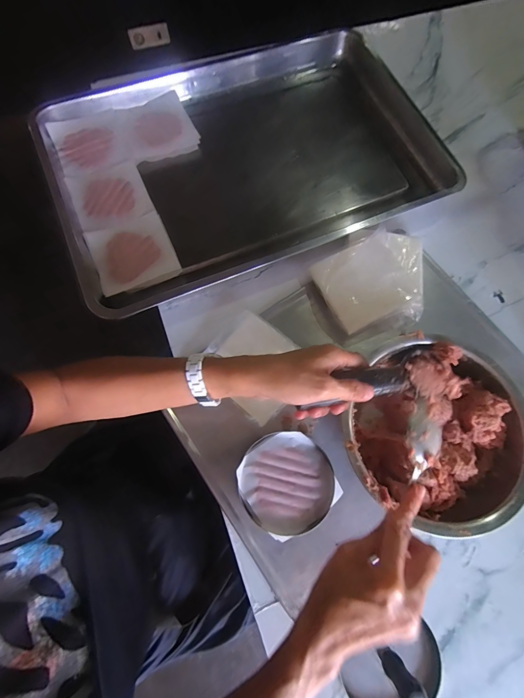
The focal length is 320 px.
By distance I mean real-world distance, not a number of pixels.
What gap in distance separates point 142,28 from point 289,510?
5.493ft

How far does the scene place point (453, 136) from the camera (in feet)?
1.877

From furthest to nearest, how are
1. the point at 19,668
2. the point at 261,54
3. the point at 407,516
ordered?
the point at 261,54 → the point at 407,516 → the point at 19,668

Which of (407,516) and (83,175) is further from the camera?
(83,175)

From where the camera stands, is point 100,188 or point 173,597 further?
point 100,188

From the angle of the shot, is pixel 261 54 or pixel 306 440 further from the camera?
pixel 261 54

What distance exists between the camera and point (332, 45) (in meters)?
0.577

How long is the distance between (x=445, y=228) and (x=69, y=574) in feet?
2.075

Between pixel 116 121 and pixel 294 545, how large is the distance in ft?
2.257

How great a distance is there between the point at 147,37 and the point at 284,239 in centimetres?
132.8

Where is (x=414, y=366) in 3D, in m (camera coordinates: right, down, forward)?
(0.150, 0.017, 0.315)

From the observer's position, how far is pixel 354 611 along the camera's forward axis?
24.8cm

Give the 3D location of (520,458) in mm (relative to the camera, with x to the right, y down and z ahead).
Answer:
(288, 122, 358)

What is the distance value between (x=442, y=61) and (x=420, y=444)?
0.757 meters

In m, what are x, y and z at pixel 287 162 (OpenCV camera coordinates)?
(0.044, -0.319, 0.549)

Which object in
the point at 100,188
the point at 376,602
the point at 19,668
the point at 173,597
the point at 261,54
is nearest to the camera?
the point at 19,668

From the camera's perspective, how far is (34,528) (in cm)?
21.6

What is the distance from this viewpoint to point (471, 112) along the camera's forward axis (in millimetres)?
594

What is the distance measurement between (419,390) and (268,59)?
63.7 centimetres

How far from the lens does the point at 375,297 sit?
452 mm

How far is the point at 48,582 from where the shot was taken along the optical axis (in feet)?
0.709

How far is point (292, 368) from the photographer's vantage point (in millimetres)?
278

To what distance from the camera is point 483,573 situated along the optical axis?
382mm
